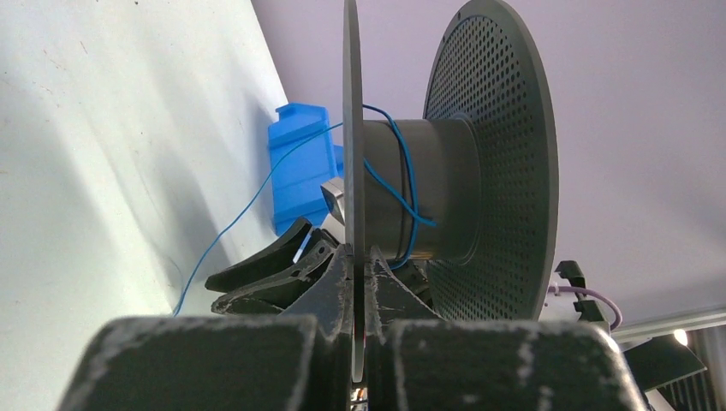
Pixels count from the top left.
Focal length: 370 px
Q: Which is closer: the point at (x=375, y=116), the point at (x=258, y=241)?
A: The point at (x=258, y=241).
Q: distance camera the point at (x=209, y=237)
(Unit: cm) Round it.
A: About 40cm.
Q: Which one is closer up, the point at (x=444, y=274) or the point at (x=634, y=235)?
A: The point at (x=444, y=274).
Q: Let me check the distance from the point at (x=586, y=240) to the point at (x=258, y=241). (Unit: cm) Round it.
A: About 72cm.
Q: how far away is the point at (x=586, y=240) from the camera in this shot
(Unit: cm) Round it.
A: About 82cm.
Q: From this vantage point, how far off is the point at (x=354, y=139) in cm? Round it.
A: About 11cm.
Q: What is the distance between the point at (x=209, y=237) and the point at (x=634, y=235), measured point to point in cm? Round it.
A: About 86cm.
